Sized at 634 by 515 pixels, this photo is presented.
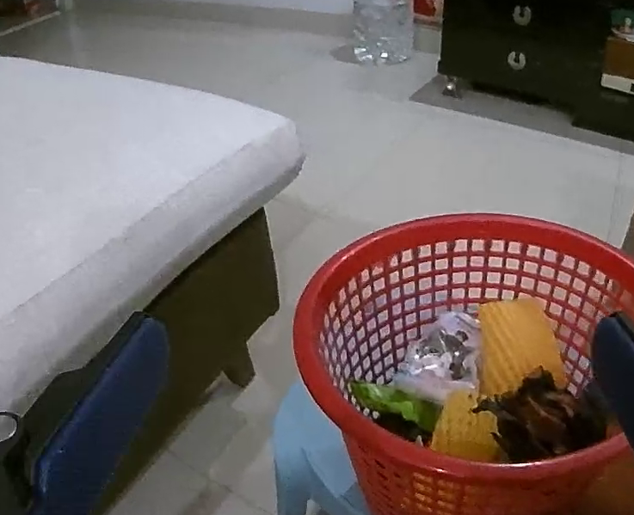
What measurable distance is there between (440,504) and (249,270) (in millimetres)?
422

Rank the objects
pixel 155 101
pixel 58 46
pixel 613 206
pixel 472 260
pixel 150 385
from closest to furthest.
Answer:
pixel 150 385 < pixel 472 260 < pixel 155 101 < pixel 613 206 < pixel 58 46

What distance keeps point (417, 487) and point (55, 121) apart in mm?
527

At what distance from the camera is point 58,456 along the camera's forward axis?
73 mm

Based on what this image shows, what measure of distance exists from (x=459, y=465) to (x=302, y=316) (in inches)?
4.59

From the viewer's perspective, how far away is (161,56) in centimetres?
209.0

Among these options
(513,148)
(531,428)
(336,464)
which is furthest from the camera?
(513,148)

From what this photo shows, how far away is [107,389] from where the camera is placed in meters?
0.089

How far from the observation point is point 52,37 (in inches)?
100.28

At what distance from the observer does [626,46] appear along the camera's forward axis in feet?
4.006

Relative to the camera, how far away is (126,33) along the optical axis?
2.421 meters

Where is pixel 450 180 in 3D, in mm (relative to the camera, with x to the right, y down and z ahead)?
(316, -181, 1229)

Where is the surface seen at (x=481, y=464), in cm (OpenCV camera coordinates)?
(6.1, 8.3, 19.1)

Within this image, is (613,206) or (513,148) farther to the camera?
(513,148)

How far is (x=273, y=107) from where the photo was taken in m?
1.606

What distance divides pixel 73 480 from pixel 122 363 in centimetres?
2.6

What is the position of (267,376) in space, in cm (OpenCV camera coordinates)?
(-7.7, 18.4, 80.9)

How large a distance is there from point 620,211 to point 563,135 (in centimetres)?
37.3

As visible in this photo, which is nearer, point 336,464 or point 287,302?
point 336,464

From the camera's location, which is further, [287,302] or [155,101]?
[287,302]

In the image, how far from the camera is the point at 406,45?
1.854 metres

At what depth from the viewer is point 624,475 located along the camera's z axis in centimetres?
26.9

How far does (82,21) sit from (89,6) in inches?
12.66
